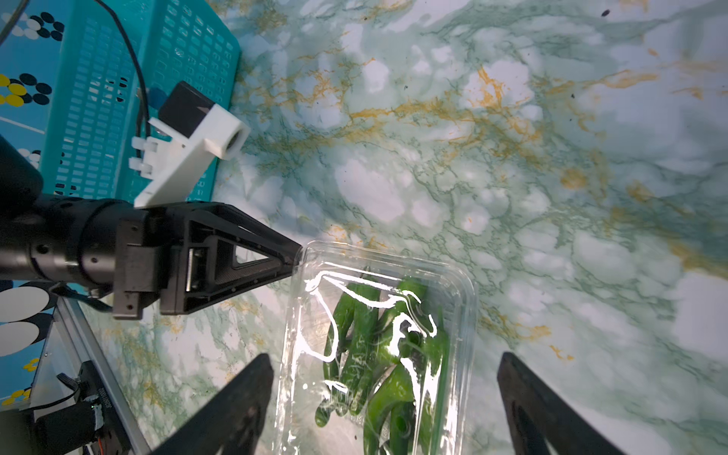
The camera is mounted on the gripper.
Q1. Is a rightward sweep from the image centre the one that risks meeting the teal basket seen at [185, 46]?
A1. no

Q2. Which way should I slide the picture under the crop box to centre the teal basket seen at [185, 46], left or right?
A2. right

